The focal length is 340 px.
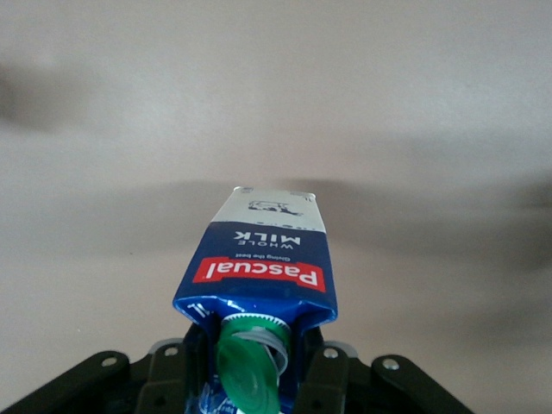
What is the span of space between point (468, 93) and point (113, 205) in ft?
1.586

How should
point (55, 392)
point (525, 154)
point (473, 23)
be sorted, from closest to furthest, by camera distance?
point (55, 392), point (473, 23), point (525, 154)

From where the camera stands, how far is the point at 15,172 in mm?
444

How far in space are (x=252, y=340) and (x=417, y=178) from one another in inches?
14.88

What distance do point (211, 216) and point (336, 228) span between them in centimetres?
17.1

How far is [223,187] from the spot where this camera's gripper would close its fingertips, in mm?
302

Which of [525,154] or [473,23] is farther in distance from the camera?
[525,154]

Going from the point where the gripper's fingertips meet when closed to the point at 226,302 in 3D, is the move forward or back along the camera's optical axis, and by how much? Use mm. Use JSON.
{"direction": "back", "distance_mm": 29}

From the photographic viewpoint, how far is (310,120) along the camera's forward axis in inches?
16.62

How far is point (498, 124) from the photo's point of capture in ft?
1.378

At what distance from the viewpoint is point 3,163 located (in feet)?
1.449

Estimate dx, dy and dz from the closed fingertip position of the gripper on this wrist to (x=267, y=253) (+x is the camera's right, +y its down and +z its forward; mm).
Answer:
(5, -41, 5)

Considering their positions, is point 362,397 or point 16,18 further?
point 16,18

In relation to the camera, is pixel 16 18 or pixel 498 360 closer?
pixel 16 18

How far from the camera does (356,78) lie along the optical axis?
40.9 cm

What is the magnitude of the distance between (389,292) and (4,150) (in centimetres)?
55.9

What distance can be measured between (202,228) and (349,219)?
20.2cm

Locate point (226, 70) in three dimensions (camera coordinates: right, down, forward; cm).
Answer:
(-6.4, -17.3, 40.9)

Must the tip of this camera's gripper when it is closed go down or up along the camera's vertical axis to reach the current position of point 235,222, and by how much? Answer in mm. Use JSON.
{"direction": "up", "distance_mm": 55}

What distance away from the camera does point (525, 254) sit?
18.17 inches

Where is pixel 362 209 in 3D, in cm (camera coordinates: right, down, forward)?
(11.3, -0.2, 45.0)

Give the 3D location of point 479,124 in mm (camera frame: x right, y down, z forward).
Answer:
(254, -109, 420)

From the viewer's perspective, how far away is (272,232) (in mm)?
193

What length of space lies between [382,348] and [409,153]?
0.957 feet

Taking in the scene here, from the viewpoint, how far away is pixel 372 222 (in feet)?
1.490

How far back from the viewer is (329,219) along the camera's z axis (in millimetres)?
454

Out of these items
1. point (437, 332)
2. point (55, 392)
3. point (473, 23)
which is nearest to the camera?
point (55, 392)
